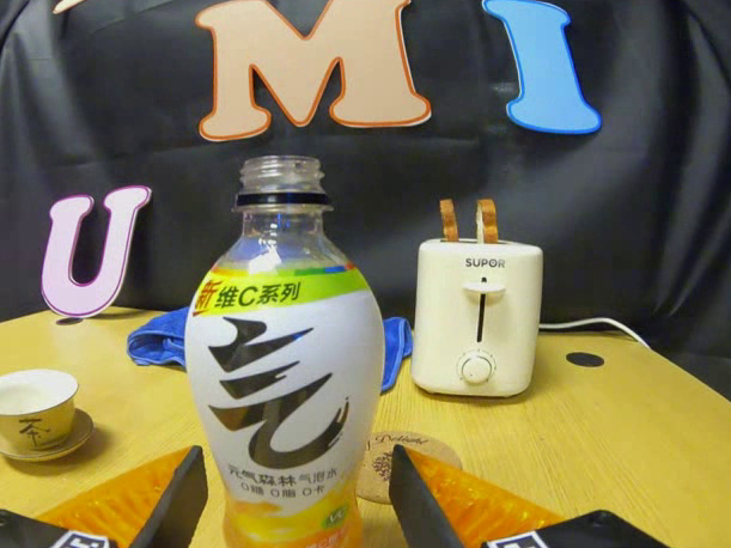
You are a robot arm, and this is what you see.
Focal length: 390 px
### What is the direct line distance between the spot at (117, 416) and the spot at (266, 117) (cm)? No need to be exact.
Looks like 60 cm.

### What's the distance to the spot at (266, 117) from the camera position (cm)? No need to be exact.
It's roughly 64 cm from the lens.

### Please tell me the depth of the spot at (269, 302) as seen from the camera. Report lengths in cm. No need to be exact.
It's roughly 10 cm from the lens.

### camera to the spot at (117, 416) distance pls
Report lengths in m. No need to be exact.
0.29 m, roughly.

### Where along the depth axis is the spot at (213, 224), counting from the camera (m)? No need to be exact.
Approximately 0.68 m.

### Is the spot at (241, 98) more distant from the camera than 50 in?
no

